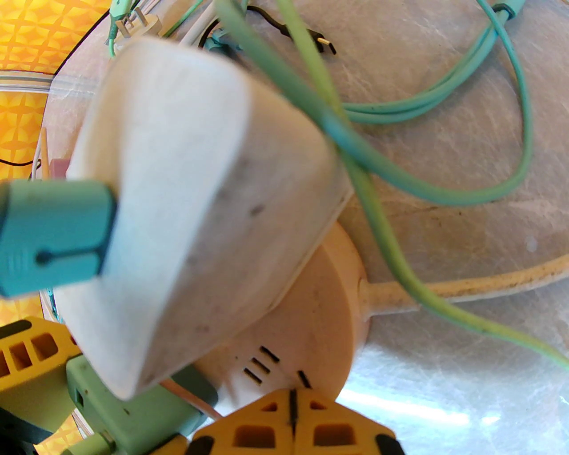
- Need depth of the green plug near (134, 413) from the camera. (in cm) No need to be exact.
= 7
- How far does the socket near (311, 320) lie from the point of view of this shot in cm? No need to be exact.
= 8
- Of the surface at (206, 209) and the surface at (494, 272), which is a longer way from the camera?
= surface at (494, 272)
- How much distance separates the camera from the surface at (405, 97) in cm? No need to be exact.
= 9
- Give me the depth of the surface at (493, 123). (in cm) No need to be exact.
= 8
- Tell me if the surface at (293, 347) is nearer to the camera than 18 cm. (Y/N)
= Y
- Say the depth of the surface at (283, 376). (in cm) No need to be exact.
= 9
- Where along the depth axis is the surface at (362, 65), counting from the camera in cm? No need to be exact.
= 10
